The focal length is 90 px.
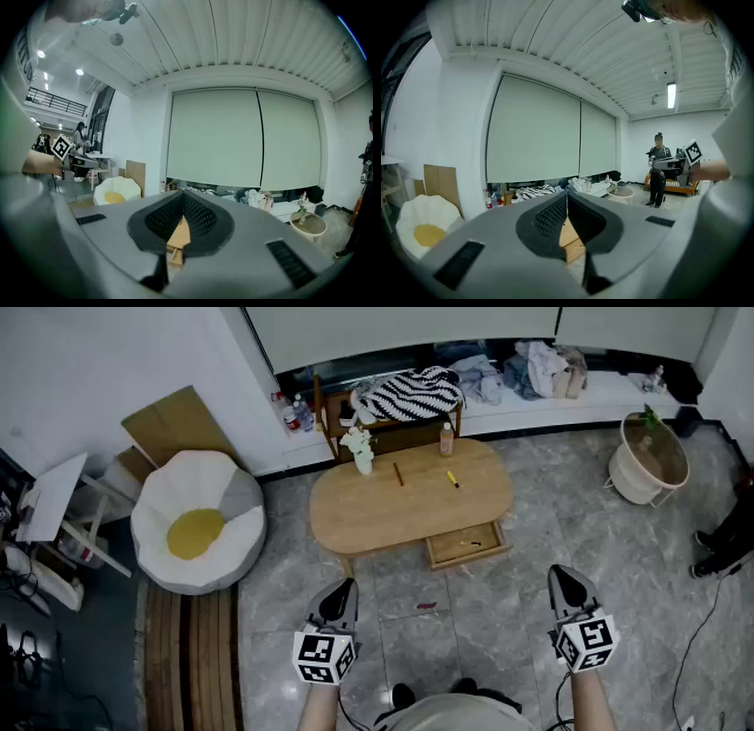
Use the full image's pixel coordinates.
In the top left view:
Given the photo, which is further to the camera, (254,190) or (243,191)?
(243,191)

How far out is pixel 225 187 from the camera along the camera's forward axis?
5.713 feet

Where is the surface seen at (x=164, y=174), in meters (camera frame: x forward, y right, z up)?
(1.704, -0.411, -0.501)

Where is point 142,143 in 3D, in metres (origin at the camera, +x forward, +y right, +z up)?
(1.772, -0.892, 0.108)

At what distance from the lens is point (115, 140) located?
2.16m

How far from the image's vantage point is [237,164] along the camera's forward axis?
136.1 cm

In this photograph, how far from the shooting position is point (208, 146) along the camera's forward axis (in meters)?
1.54

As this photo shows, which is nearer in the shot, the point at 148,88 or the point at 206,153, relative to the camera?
the point at 206,153

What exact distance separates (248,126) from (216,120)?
23.03 inches

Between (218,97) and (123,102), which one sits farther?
(123,102)

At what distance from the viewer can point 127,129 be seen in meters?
2.00

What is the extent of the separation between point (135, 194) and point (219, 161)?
1692 millimetres

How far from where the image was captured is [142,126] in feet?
5.94

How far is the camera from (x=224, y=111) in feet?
4.88

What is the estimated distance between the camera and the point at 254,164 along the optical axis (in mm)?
1265

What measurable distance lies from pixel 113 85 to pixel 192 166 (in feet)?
8.34

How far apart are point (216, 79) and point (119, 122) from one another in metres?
2.68
